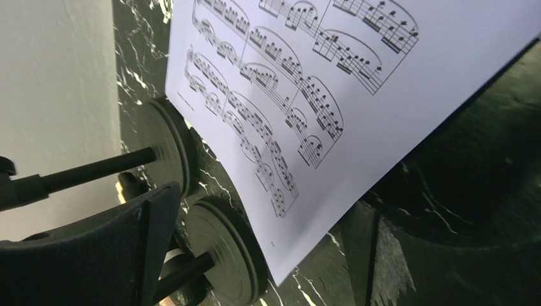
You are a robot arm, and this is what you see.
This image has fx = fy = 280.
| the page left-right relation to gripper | right |
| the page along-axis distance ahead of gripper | 1.4 in |
